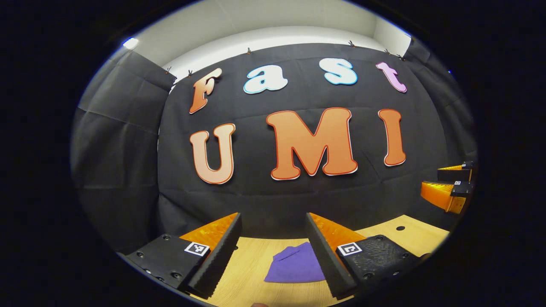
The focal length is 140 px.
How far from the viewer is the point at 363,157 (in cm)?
48.8

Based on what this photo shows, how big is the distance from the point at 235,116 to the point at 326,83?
0.487 meters

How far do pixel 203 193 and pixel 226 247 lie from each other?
0.686m

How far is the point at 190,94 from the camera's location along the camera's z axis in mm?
719

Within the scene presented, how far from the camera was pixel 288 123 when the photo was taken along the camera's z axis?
0.549 m

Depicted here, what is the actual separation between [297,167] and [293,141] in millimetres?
124

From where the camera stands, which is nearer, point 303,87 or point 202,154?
point 303,87

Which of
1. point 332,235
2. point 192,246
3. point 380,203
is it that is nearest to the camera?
point 192,246

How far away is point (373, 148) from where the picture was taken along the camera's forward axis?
0.476m

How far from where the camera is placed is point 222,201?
63.7 centimetres

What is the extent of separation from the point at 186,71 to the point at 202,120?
0.736 m

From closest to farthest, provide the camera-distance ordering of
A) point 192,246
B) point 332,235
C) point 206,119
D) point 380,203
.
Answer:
point 192,246 < point 332,235 < point 380,203 < point 206,119

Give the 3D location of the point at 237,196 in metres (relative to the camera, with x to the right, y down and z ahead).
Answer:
(-0.168, 0.217, 0.620)

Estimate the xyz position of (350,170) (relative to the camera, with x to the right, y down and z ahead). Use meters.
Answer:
(0.329, 0.064, 0.501)

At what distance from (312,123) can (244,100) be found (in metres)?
0.361

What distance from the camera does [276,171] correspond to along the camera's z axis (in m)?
0.568

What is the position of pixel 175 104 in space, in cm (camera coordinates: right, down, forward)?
(-68.9, -42.7, 72.2)

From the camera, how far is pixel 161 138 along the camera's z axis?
2.311ft

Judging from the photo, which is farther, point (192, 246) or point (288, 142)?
point (288, 142)

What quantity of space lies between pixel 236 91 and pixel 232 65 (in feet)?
0.958

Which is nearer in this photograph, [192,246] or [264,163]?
[192,246]

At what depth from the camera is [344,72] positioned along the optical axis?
49.5 cm

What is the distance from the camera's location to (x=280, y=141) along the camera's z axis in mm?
558
